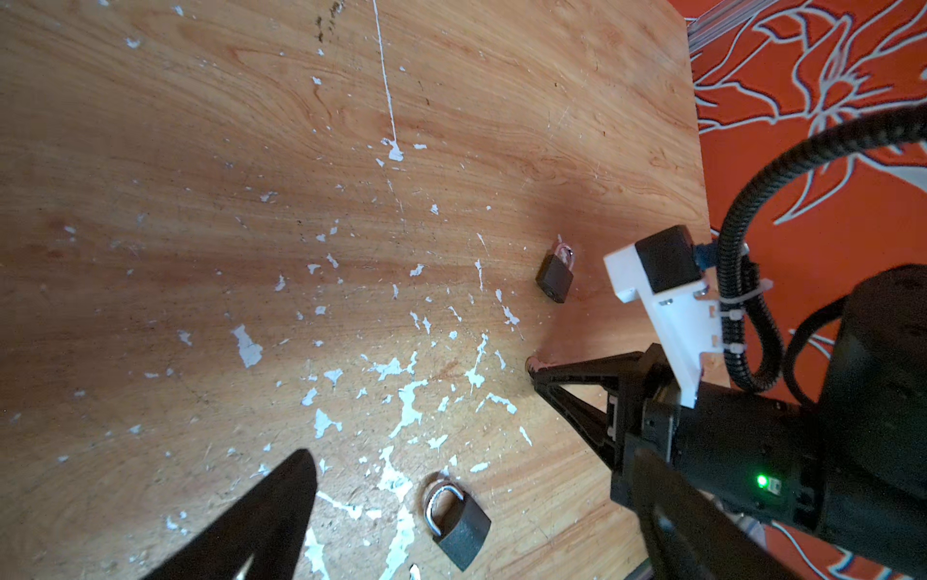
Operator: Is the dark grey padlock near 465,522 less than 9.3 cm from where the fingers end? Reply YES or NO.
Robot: NO
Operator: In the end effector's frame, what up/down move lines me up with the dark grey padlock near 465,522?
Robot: down by 13.5 cm
